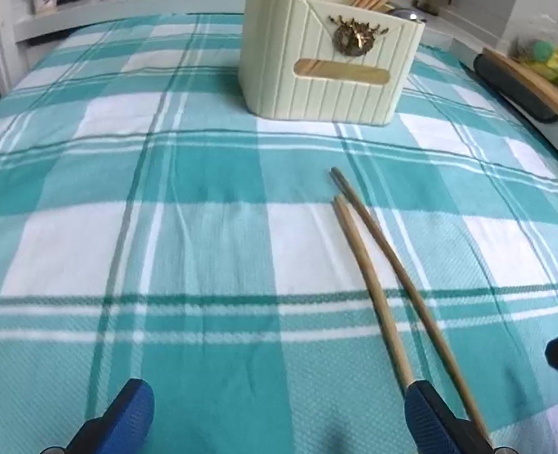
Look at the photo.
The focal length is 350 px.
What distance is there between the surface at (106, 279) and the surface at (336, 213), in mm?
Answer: Around 157 millimeters, point to point.
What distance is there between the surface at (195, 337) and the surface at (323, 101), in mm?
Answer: Around 252 millimeters, point to point.
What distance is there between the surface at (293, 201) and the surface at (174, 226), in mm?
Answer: Around 85 millimeters, point to point.
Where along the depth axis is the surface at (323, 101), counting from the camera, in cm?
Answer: It's about 32.3 centimeters away.
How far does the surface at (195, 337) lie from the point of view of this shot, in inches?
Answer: Maybe 6.6 inches.
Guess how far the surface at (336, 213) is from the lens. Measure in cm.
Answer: About 24.4 centimeters from the camera.
